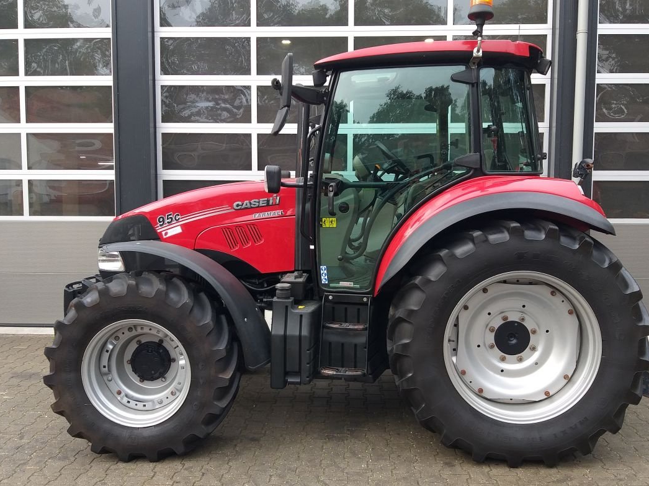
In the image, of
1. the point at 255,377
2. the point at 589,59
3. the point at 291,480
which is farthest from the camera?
the point at 589,59

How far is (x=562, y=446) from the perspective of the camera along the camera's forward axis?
3.14 metres

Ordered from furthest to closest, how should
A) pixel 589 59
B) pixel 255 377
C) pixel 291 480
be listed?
pixel 589 59 → pixel 255 377 → pixel 291 480

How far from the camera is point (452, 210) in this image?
124 inches

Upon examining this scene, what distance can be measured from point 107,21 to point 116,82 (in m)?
0.72

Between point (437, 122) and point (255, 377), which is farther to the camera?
point (255, 377)

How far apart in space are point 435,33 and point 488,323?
4.00m

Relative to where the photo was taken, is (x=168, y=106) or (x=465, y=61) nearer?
(x=465, y=61)

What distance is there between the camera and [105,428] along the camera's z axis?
3352 mm

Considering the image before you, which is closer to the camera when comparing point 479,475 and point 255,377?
point 479,475

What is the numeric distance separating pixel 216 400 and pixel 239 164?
12.3 ft

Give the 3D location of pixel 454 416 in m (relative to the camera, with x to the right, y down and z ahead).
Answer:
(0.72, 0.96, 3.19)

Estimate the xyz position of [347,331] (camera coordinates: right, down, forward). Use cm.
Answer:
(14, 53, 348)

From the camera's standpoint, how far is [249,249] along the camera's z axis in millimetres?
3871

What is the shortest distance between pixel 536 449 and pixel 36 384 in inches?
151

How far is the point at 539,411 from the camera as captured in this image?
3248 millimetres

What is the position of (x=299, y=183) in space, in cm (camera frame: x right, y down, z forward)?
(-15, -36, 358)

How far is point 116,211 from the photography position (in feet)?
21.3

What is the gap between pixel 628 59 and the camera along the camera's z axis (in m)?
6.12

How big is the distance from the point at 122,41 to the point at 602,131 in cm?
522

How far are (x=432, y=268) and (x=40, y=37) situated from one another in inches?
220

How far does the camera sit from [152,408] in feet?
11.4

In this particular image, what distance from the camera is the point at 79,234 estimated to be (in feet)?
21.4
